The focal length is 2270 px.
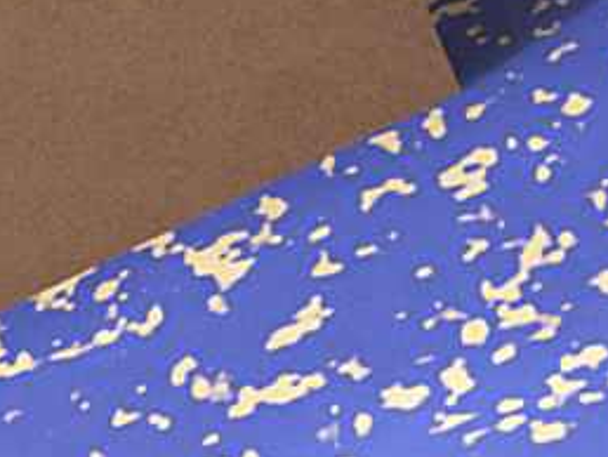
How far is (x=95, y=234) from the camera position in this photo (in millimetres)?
565

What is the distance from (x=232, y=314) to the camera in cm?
53.5

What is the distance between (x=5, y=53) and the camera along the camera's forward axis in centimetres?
53.2

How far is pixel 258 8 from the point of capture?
21.33 inches
